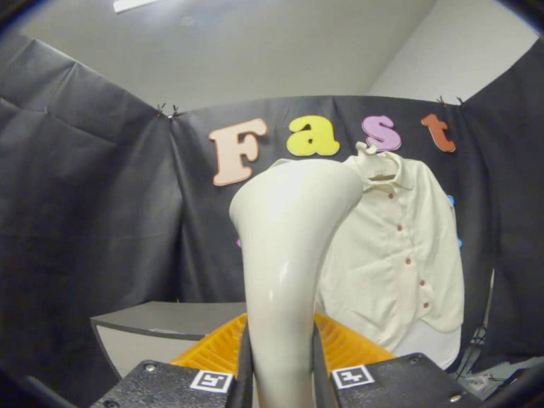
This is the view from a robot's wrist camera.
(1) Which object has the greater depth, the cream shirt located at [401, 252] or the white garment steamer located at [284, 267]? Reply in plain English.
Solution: The more distant is the cream shirt.
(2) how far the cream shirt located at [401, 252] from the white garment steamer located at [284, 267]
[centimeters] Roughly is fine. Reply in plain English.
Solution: It comes to 46cm.
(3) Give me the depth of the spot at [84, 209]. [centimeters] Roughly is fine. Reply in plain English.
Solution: Depth: 55cm.
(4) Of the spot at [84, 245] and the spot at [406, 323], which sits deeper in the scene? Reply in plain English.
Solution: The spot at [84, 245] is the farther one.
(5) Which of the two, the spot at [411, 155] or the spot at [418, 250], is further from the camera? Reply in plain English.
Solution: That's the spot at [411, 155].
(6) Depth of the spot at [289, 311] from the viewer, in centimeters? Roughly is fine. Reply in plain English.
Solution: About 10cm.
